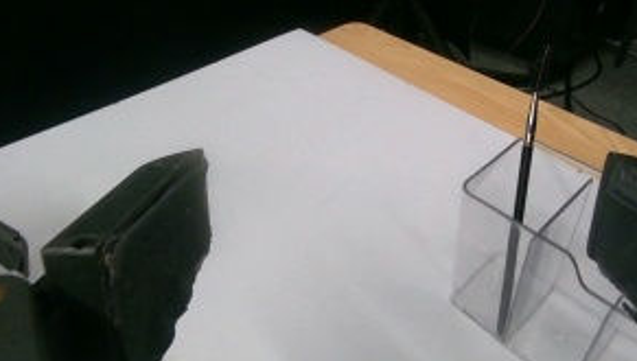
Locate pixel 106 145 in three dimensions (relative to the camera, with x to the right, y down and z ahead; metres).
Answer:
(-0.204, -0.034, 0.472)

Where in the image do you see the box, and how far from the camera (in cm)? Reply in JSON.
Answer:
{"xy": [546, 263], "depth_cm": 21.6}

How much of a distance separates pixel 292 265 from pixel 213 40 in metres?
1.042

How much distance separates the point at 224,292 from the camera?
33.3 cm

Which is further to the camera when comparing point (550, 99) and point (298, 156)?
point (550, 99)

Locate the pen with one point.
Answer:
[522,211]

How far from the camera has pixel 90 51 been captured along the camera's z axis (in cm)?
108.6

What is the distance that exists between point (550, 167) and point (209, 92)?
38.0cm

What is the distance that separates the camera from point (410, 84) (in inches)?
21.21

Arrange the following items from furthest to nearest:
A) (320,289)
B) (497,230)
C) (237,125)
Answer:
(237,125) > (320,289) > (497,230)

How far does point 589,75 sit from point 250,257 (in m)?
1.603

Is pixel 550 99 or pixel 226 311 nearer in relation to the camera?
pixel 226 311

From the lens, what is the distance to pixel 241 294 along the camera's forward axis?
33.0 cm

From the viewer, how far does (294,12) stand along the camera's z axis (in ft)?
4.509

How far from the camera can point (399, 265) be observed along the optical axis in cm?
33.2

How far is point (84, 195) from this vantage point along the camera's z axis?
0.422 meters

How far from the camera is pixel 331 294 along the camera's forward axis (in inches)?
12.66

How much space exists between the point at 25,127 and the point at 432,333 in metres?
1.091

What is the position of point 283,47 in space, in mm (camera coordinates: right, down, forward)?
(-43, -167, 590)
